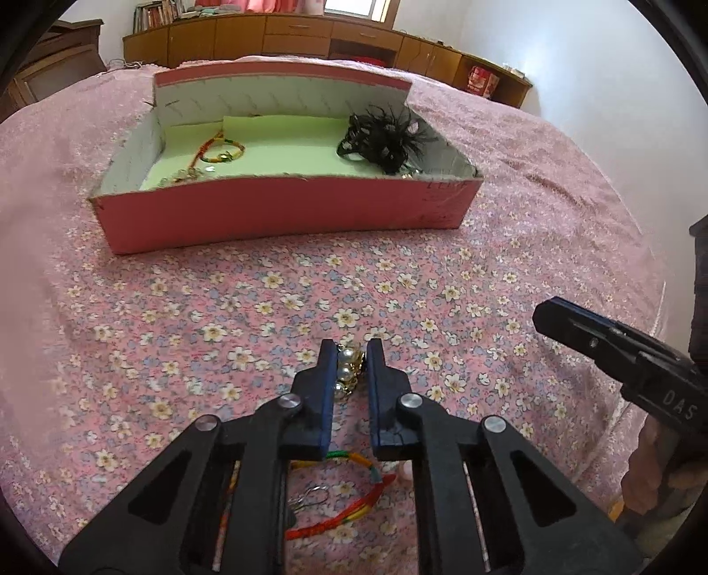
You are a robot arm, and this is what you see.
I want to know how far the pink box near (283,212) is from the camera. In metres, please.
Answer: 0.147 metres.
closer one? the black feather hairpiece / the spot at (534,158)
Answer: The black feather hairpiece.
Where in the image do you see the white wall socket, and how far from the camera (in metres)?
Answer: Not in this picture.
